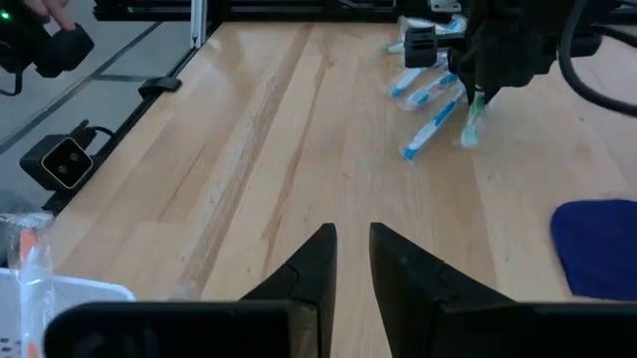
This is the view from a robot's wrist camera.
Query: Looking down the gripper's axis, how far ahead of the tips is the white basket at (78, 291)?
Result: 2.1 inches
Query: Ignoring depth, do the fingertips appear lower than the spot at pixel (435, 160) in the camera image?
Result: yes
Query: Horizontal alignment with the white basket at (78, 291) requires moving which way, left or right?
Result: left
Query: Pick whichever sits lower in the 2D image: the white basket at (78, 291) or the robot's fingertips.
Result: the white basket at (78, 291)
